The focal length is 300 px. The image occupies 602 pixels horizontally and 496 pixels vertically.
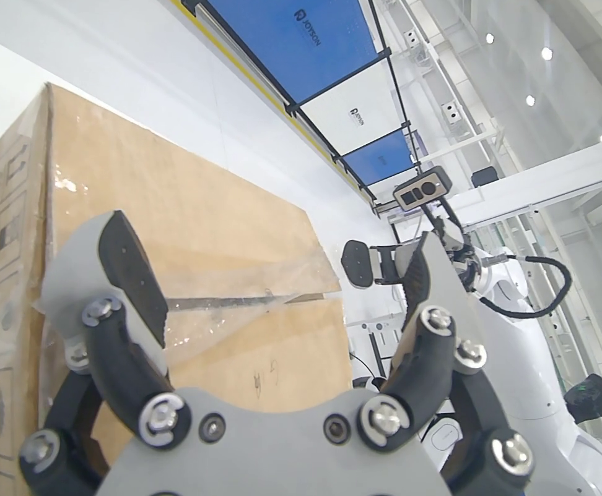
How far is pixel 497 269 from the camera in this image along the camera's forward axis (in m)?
0.402

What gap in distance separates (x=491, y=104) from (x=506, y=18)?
147.7 centimetres

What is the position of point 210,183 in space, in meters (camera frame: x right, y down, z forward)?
(-0.071, -0.051, 0.225)

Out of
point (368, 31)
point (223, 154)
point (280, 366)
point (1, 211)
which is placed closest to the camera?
point (1, 211)

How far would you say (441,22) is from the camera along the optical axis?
18.232 feet

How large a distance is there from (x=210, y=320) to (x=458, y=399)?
140 millimetres

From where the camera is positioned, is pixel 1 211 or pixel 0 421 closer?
pixel 0 421

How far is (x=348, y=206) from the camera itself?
4101 mm

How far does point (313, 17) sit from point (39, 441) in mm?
2779

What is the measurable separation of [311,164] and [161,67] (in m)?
1.981

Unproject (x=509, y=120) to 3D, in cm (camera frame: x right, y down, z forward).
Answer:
(391.2, -237.9, 550.9)

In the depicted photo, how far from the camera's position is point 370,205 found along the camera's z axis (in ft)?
18.025

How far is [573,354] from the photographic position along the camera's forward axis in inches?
223.61

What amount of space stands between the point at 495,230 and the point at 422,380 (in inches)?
306.61

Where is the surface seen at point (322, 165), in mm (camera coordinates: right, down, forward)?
(273, -1007, 3561)

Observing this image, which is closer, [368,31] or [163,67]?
[163,67]

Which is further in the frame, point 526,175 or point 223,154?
point 526,175

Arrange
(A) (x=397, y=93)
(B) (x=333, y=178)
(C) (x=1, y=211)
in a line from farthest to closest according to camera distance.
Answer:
(B) (x=333, y=178)
(A) (x=397, y=93)
(C) (x=1, y=211)

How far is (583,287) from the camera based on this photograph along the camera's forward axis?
5.771 m

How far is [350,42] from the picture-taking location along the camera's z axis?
2.428m

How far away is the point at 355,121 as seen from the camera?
346.8cm

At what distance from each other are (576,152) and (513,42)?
2187 millimetres

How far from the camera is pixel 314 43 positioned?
7.749ft
